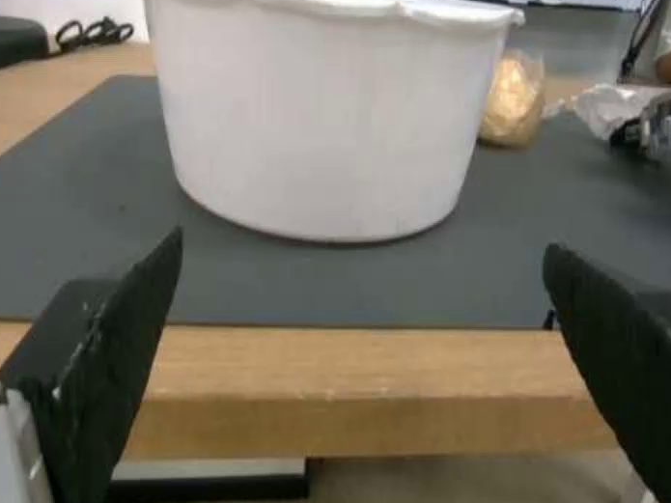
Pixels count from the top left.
The spot at (52, 475) and the spot at (569, 364) differ in depth, and the closer of them is the spot at (52, 475).
Looking at the spot at (19, 465) and the spot at (91, 78), the one further back is the spot at (91, 78).
Measured in 3D, the distance from the spot at (19, 465) to the spot at (262, 280) is 6.8 inches.
